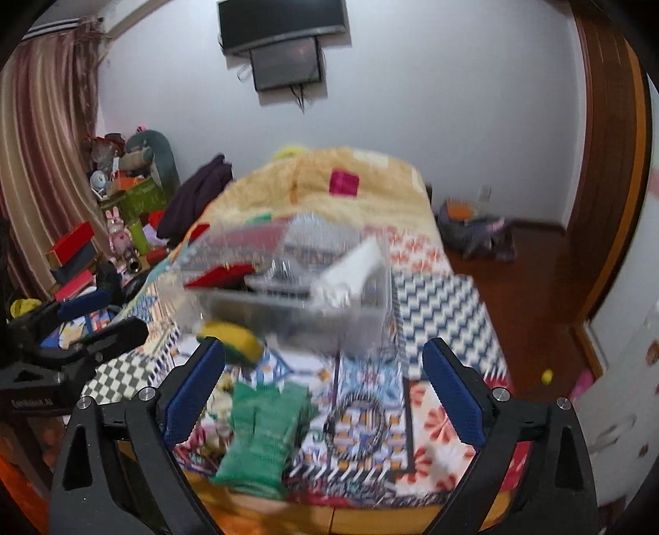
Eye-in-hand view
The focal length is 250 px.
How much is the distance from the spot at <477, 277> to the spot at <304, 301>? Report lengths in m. 1.217 meters
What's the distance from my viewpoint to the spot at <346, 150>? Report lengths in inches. 30.0 inches
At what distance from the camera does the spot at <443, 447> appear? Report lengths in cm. 16.7 centimeters
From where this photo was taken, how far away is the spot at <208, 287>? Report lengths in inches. 9.5 inches
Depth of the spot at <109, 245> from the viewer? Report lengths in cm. 92.8 centimeters
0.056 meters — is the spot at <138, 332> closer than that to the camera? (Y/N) N
